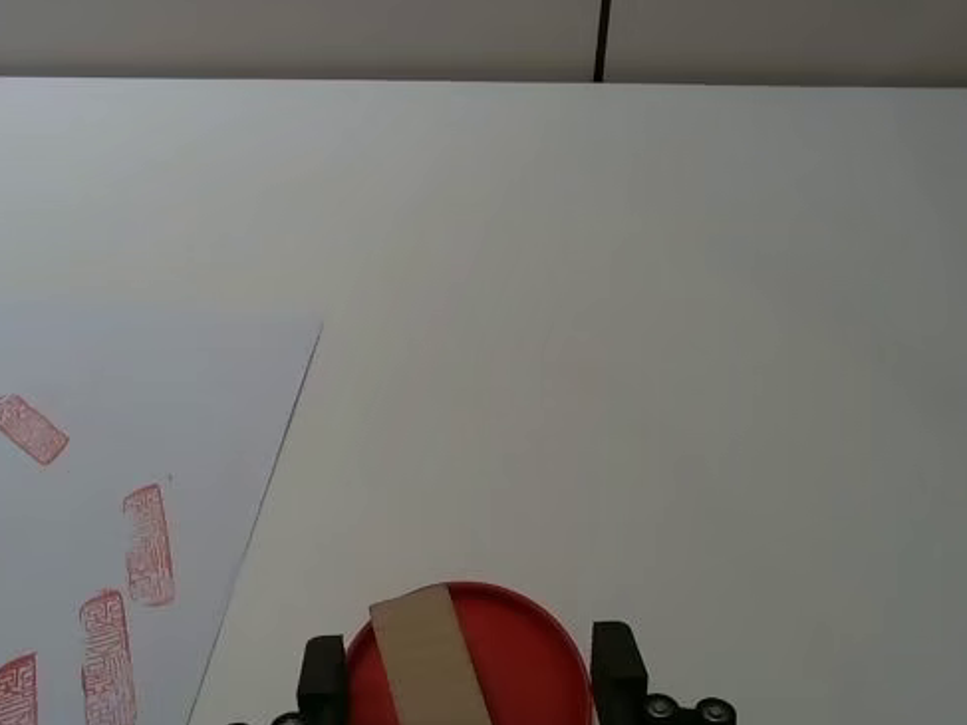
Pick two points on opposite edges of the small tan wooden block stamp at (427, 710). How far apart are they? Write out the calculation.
Real span ≈ 1.9 cm
Edge pixels: (398, 719), (482, 696)
Apparent span = √((482 − 398)² + (719 − 696)²) = 87 px
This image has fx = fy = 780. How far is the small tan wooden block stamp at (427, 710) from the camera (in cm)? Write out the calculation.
Distance = focal length × real span / apparent span = 780 × 1.9 / 87 = 17.0 cm
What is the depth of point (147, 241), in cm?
31.5
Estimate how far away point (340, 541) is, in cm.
23.3
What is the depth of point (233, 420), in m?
0.259
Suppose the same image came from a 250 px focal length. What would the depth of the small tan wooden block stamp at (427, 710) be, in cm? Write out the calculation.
Distance = focal length × real span / apparent span = 250 × 1.9 / 87 = 5.5 cm
